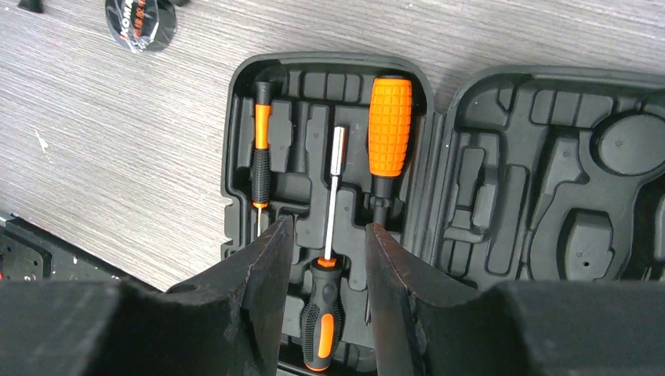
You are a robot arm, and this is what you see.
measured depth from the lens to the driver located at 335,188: 0.243 m.
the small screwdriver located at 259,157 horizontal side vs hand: Left.
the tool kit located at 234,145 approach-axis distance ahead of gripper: 0.104 m.
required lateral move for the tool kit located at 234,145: Left.
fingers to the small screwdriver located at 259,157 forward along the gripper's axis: 0.096 m.
